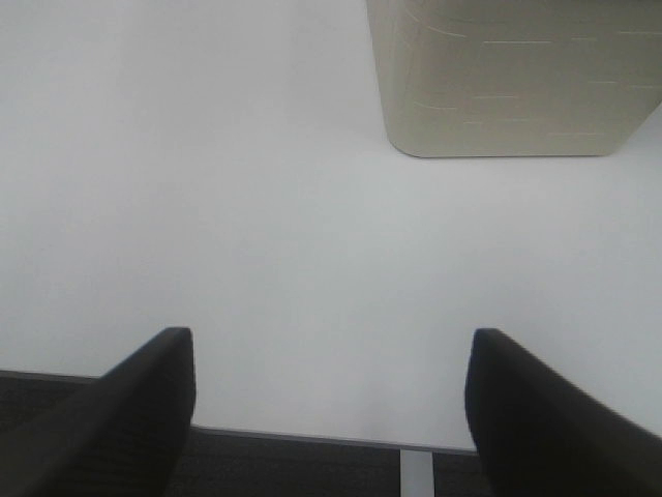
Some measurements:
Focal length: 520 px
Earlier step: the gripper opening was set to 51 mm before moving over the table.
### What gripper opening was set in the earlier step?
The gripper opening was set to 51 mm.

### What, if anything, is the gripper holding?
Nothing

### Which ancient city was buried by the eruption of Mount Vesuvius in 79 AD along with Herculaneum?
Pompeii was buried along with Herculaneum in that eruption.

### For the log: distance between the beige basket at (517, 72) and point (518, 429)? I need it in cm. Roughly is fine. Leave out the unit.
31

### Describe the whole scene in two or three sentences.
A mostly bare white tabletop fills the view, with a beige basket-like container partly visible at the upper right. Two dark gripper fingers reach in from the lower left and lower right corners. A dark area shows beyond the table's edge at the bottom of the photo.

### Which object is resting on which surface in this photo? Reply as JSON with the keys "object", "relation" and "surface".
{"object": "beige container", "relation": "on", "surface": "white table"}

